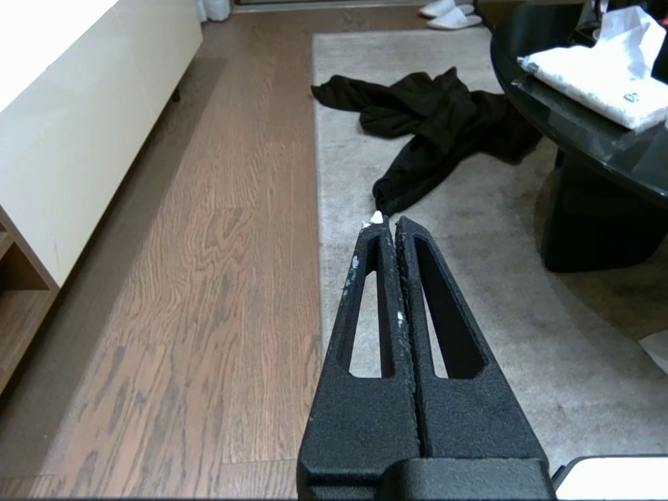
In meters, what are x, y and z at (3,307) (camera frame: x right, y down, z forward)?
(-0.535, 0.093, 0.785)

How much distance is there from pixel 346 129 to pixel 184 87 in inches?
24.01

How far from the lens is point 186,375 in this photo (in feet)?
2.726

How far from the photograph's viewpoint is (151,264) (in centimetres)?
102.6

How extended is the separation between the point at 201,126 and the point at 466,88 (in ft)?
2.633

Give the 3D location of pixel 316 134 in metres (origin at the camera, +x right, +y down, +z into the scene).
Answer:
(-0.050, -0.334, 1.363)

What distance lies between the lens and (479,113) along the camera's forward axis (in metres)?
1.300

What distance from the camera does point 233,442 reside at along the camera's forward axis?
743mm

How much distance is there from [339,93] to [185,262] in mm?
762

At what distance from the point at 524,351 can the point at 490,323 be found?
7.8 cm

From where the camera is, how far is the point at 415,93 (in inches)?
52.52

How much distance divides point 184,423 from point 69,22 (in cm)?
77.9

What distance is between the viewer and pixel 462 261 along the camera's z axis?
982 mm

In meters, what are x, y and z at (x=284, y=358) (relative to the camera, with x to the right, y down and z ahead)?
(-0.087, 0.192, 0.846)

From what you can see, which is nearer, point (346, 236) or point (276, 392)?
point (276, 392)

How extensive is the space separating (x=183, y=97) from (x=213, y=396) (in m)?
1.089

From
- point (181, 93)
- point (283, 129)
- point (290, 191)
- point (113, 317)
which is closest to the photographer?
point (113, 317)

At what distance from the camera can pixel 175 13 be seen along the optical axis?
1383mm

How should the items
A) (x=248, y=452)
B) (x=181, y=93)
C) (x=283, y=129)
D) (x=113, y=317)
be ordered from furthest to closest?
(x=181, y=93) > (x=283, y=129) > (x=113, y=317) > (x=248, y=452)

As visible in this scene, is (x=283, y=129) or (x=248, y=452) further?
(x=283, y=129)

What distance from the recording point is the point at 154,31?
123.7cm

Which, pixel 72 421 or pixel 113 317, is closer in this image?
pixel 72 421

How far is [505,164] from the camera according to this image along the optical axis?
1206 mm
